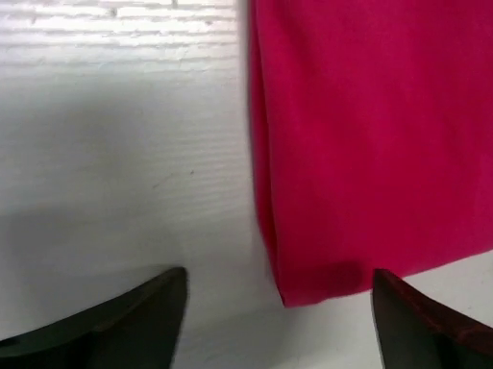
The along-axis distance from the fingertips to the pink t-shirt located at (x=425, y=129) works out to two inches.
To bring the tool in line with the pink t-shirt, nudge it right.
